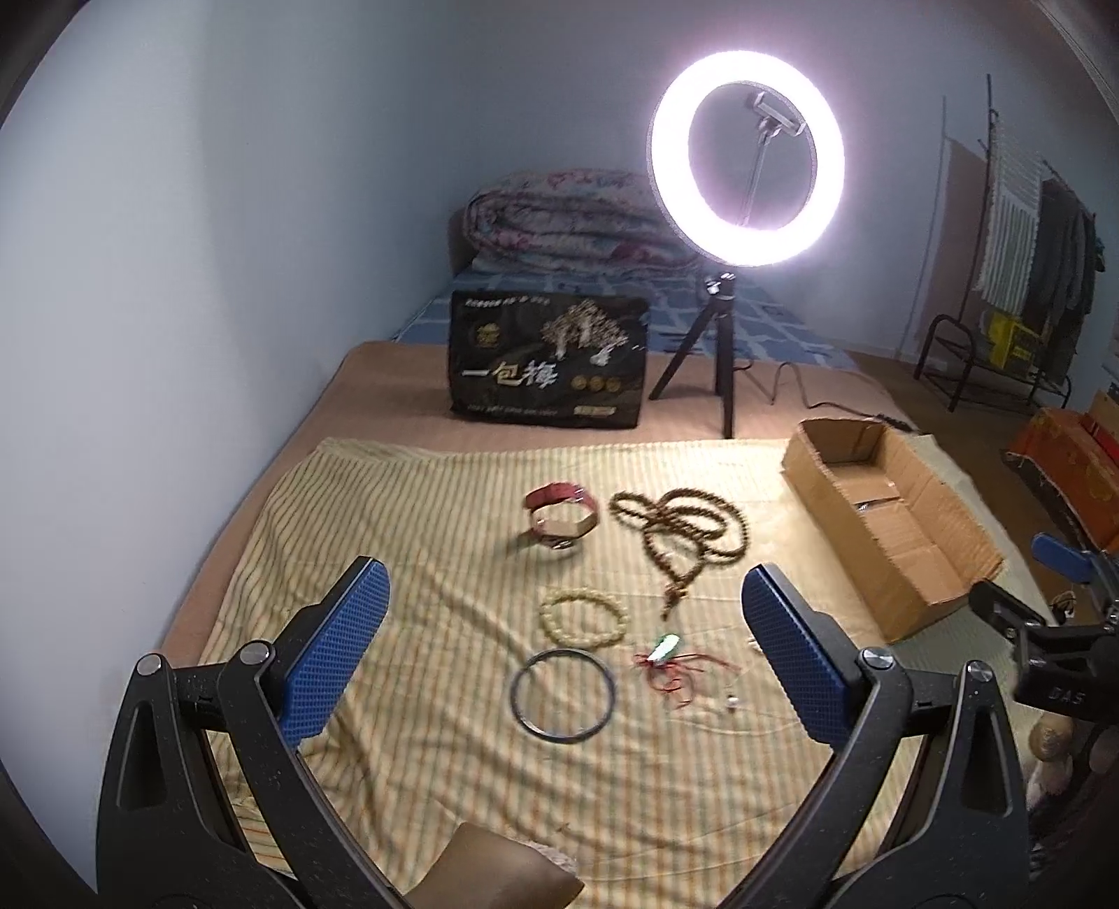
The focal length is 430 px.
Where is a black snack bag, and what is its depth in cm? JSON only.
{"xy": [526, 358], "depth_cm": 50.2}
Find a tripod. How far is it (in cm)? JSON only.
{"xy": [720, 289], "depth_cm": 46.4}
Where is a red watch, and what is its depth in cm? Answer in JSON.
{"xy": [557, 535], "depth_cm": 36.5}
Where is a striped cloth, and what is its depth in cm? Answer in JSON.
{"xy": [670, 803], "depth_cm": 18.6}
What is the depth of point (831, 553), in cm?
34.8
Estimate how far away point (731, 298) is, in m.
0.469
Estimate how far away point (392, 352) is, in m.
0.644
